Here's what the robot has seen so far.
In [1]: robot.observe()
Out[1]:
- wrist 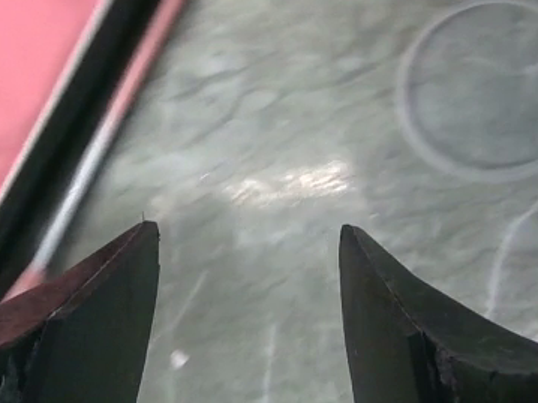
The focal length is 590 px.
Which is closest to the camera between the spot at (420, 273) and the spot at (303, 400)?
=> the spot at (420, 273)
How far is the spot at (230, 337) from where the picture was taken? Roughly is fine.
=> roughly 29 centimeters
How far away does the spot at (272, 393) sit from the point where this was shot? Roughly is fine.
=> roughly 29 centimeters
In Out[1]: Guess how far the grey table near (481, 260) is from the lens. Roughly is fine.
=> roughly 24 centimeters
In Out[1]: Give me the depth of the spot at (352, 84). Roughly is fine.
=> roughly 23 centimeters
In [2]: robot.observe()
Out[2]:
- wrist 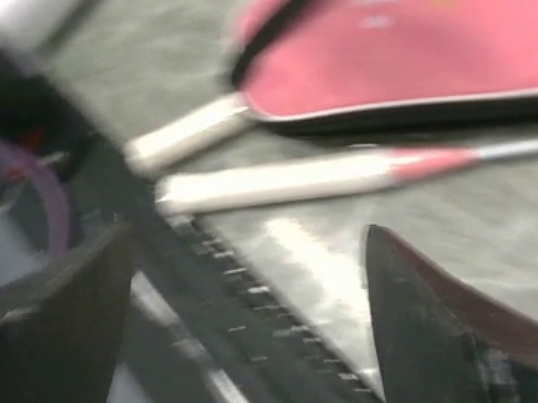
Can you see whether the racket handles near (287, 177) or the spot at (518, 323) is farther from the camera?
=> the racket handles near (287, 177)
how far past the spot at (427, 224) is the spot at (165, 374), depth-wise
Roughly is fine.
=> roughly 7 centimeters
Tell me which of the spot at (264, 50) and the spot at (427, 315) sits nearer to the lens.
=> the spot at (427, 315)
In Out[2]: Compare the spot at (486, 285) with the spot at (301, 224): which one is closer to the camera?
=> the spot at (486, 285)
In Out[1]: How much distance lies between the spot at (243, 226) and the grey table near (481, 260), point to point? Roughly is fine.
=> roughly 10 centimeters
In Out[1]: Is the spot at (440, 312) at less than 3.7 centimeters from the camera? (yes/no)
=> no
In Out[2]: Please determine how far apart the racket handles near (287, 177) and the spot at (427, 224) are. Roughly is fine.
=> roughly 9 centimeters
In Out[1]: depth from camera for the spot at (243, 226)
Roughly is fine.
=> roughly 26 centimeters
